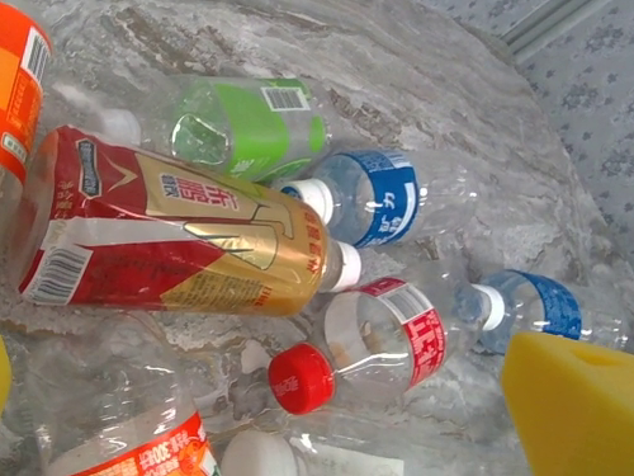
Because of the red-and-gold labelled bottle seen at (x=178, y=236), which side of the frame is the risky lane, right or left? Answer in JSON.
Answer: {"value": "left"}
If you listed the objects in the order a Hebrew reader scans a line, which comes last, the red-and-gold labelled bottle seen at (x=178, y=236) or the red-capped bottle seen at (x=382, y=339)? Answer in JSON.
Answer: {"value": "the red-and-gold labelled bottle"}
